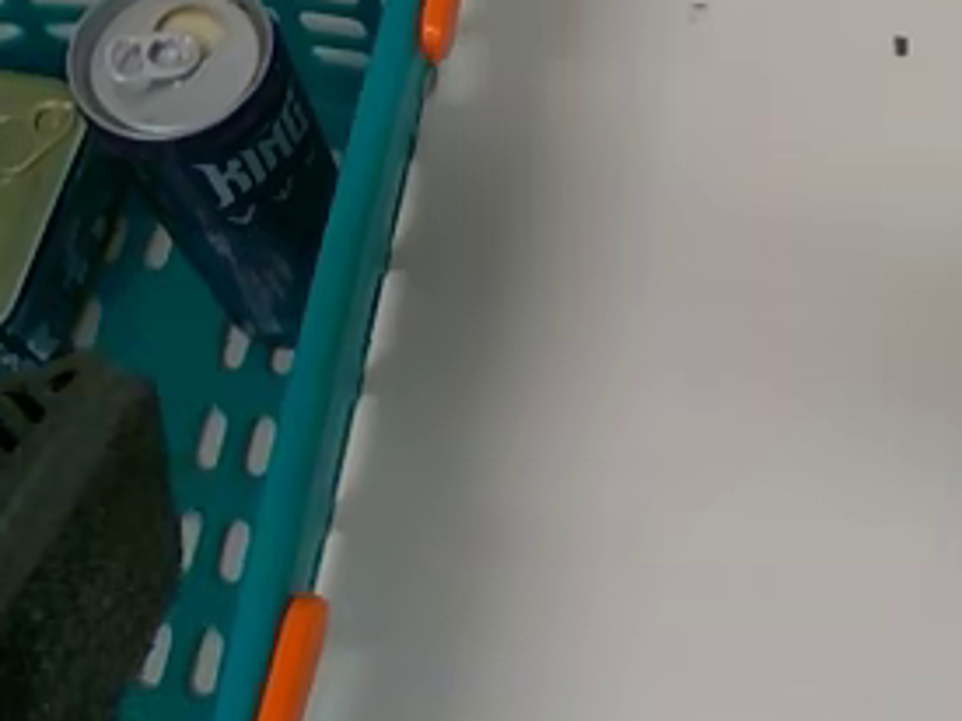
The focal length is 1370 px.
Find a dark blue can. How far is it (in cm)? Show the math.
Position in the image: (180, 64)
Endpoints: (156, 199), (301, 90)
Size in the image = √((301 − 156)² + (199 − 90)²) = 181 px
Actual size ≈ 5.0 cm
Depth = focal length × actual size / size in the image = 1370 × 5.0 / 181 = 37.8 cm
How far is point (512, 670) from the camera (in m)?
0.31
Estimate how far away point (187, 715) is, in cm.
43.9
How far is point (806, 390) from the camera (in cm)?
34.2
